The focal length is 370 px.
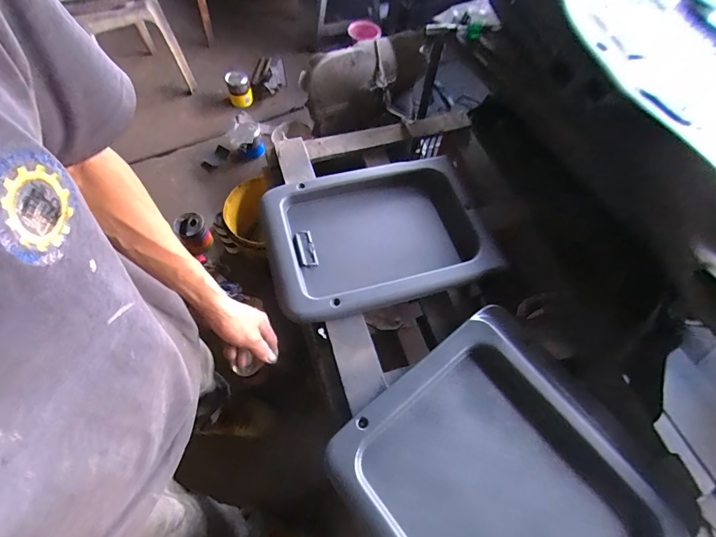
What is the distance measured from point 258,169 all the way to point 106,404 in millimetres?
1381

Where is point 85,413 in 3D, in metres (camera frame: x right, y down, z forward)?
(-0.199, 0.106, 0.272)

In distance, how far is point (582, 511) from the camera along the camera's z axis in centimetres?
51.5

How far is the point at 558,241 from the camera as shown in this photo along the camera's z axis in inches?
27.81

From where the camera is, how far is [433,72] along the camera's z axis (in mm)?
1035

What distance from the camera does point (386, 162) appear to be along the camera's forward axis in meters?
0.773

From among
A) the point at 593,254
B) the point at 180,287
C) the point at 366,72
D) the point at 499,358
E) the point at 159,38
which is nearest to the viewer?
the point at 180,287

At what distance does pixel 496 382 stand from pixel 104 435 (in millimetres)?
520

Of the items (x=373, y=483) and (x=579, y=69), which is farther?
(x=579, y=69)

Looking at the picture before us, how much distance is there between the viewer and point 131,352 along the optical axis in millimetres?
304

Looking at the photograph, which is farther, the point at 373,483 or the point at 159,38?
the point at 159,38

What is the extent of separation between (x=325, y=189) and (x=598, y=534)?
68.8 cm

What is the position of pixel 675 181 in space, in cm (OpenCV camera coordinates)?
(49.4, -13.6, 57.9)

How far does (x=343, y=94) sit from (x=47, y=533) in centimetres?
98.5

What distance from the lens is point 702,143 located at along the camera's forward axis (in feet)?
1.946

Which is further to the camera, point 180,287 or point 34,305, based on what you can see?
point 180,287

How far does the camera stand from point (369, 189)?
75.1 cm

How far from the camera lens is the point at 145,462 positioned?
1.263 ft

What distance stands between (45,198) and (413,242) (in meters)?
0.546

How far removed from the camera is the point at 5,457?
215 mm

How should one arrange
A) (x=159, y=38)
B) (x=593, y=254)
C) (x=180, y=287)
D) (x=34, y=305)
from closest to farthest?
(x=34, y=305)
(x=180, y=287)
(x=593, y=254)
(x=159, y=38)

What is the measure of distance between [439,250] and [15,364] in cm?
58.4

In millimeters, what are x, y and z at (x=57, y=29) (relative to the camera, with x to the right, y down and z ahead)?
(-200, -159, 248)
